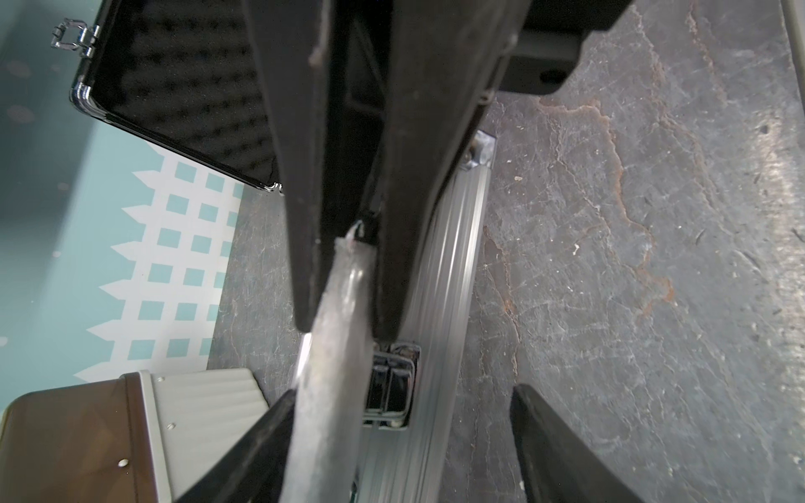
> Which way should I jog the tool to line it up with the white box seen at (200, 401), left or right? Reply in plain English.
Looks like left.
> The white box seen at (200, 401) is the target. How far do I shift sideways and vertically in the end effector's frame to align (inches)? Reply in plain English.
Move the gripper 9.4 inches left and 8.3 inches down.
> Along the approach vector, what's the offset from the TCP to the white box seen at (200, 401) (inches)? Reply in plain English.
About 6.0 inches.
